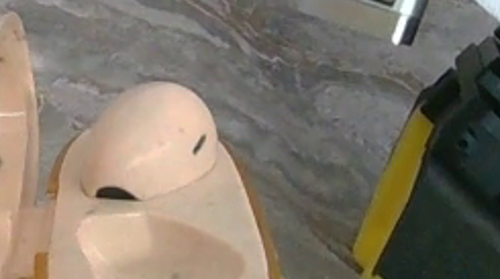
The depth at the earbud at 156,137 is 8.9 centimetres.
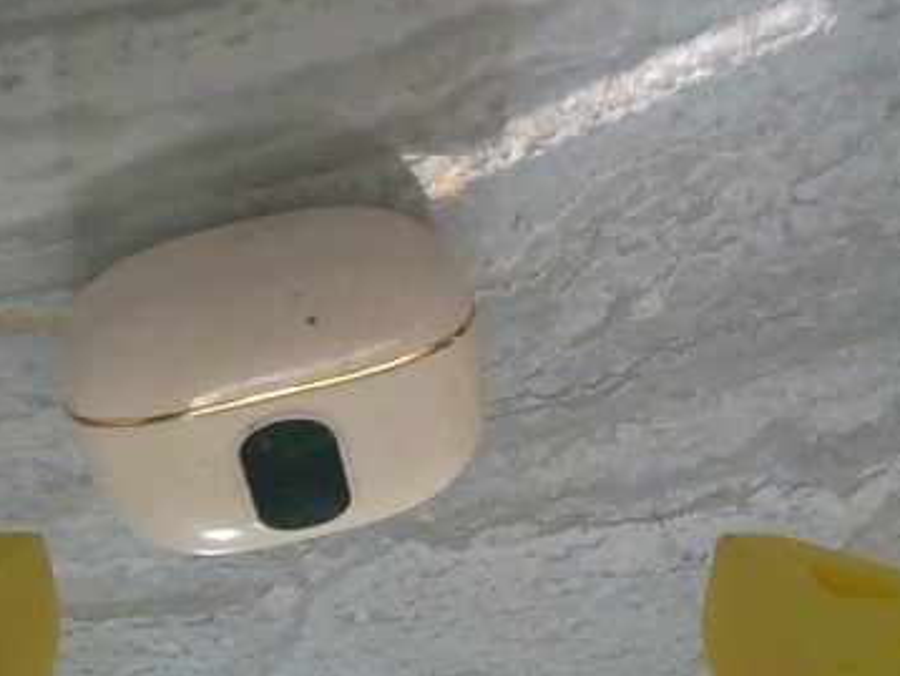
The depth at the cream charging case at 272,373 is 11.6 centimetres.
